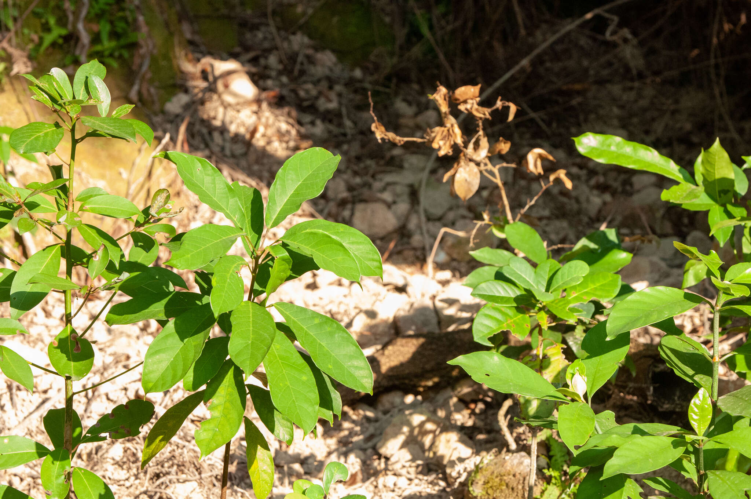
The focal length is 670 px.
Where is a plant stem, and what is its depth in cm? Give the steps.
Pixel: (68, 298)
Endpoints: (68, 449), (72, 120)
Apparent size = sqrt((72 - 68)**2 + (449 - 120)**2) = 329 px
True size ~ 37.0 cm
Depth = focal length * true size / apparent size = 670 * 37.0 / 329 = 75.3 cm
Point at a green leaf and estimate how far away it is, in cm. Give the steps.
Pixel: (505, 374)
Endpoints: (456, 357), (567, 400)
Apparent size = sqrt((567 - 456)**2 + (400 - 357)**2) = 119 px
True size ~ 13.4 cm
Depth = focal length * true size / apparent size = 670 * 13.4 / 119 = 75.4 cm
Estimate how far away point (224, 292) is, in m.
0.670
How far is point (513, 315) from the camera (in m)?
0.899
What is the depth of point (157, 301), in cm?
72.7
